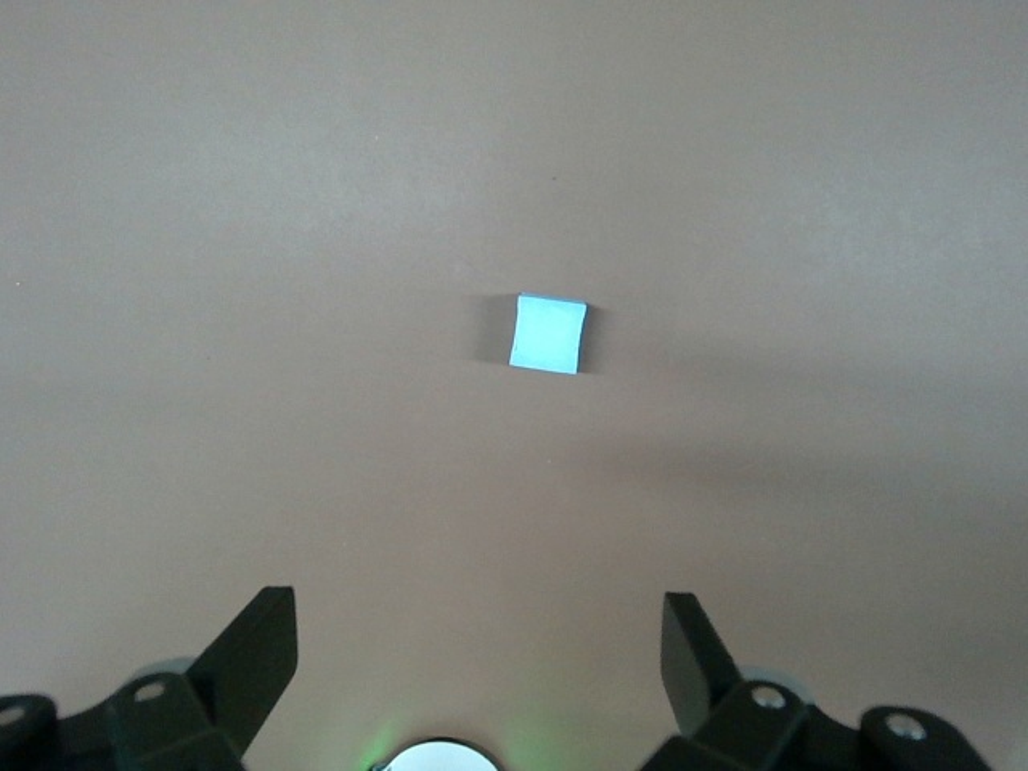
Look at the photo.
(1) need width of the blue block @ (548, 330)
Use cm. Leave out the unit.
Solution: 6.0
